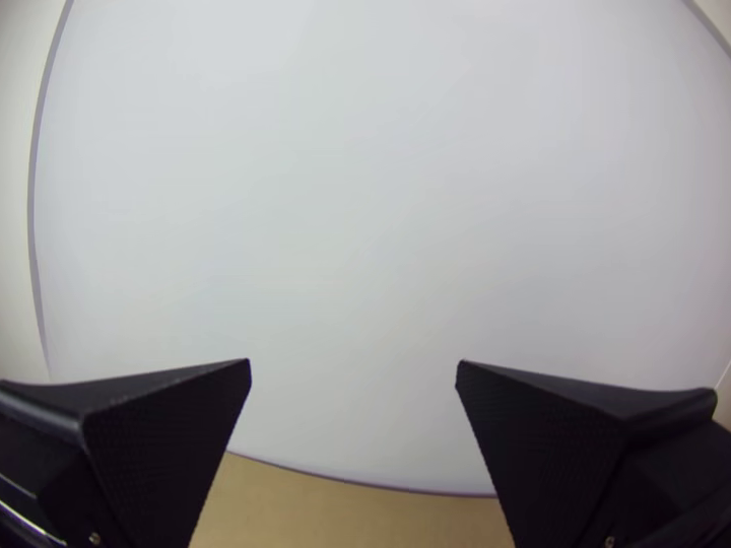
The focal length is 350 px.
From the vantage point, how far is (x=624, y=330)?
1.741 feet

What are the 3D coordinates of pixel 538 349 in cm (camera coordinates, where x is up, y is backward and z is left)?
(-12.7, -53.2, -29.2)

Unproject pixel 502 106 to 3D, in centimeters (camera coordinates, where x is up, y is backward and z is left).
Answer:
(22.3, -40.3, -18.2)

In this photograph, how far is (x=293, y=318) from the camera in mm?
499

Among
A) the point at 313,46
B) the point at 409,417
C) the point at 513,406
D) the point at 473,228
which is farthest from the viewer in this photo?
the point at 409,417

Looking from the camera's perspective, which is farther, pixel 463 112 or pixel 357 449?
pixel 357 449

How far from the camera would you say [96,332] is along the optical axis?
0.504 m

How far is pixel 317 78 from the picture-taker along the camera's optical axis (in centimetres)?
39.2

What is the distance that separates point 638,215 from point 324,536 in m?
0.768

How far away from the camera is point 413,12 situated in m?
0.360

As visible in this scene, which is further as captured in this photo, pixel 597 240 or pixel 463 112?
pixel 597 240

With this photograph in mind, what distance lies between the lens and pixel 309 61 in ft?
1.258

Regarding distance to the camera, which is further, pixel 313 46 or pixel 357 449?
pixel 357 449

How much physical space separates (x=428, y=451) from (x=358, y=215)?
459 millimetres

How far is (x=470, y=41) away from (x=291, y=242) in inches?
14.41

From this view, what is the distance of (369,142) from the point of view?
42.1 cm

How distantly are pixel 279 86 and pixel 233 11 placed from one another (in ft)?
0.474

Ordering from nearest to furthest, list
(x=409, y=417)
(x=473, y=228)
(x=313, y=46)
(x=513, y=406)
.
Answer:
(x=513, y=406)
(x=313, y=46)
(x=473, y=228)
(x=409, y=417)

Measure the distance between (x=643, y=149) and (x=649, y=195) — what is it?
0.259ft

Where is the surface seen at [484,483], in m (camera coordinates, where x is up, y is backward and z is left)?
(-0.467, -0.650, -0.270)

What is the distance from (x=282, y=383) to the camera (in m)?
0.538

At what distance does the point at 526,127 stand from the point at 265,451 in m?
0.705

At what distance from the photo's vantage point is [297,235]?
458 millimetres
